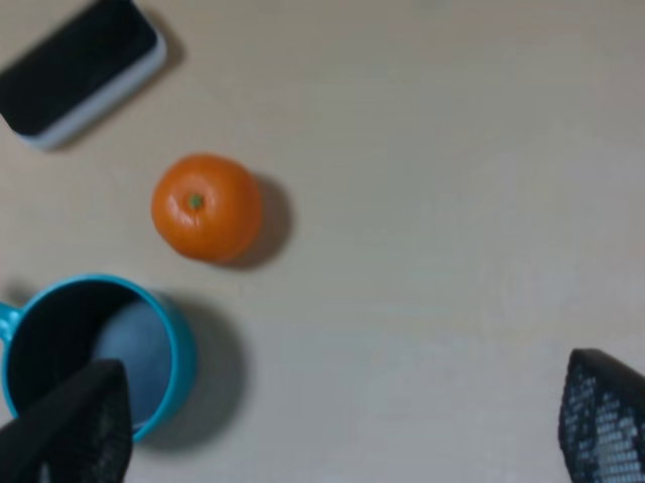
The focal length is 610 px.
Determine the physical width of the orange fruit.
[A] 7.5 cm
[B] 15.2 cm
A
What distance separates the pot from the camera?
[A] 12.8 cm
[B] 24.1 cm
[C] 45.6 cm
C
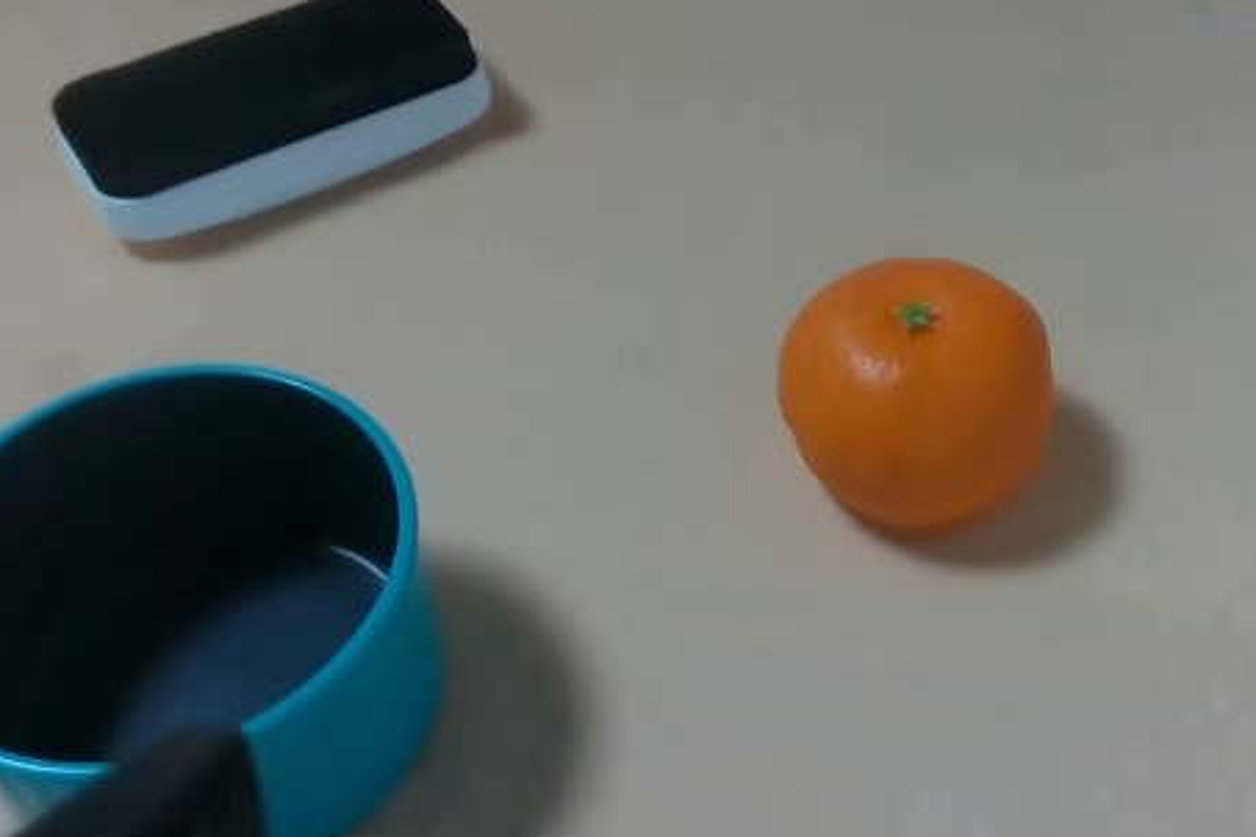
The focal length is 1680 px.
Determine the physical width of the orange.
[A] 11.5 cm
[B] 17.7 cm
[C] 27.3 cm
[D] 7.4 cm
D
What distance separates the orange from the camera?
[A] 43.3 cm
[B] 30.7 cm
A
